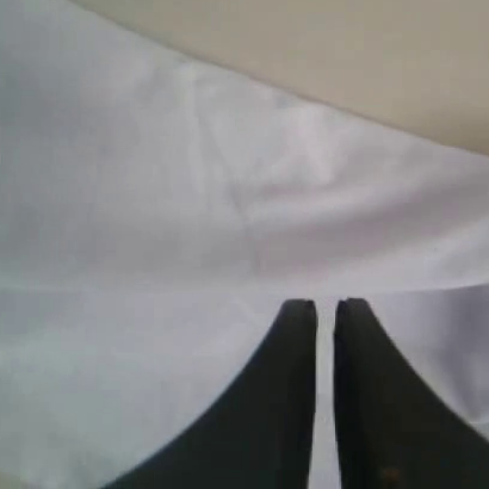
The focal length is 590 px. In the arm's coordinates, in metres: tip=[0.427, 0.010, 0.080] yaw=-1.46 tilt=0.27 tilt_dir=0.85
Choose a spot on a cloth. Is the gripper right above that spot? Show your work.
Cloth: at (143, 196)
Where the gripper would land: (369, 222)
Gap right in the picture ≈ -0.092 m
Gap up in the picture ≈ 0.004 m
Picture right, in the arm's axes = (cos(yaw), sin(yaw)) = (cos(-1.46), sin(-1.46)) = (0.111, -0.994)
Picture up, in the arm's axes = (-sin(yaw), cos(yaw)) = (0.994, 0.111)
Move = gap right × picture right + gap up × picture up = -0.092 × (0.111, -0.994) + 0.004 × (0.994, 0.111) = (-0.006, 0.092) m
Goal = tip + move = (0.427, 0.010) + (-0.006, 0.092) = (0.421, 0.102) m
Length of the move = √((-0.006)² + 0.092²) = 0.092 m
Lined up (within 0.02 m)? 0.092 ≥ 0.02, so no
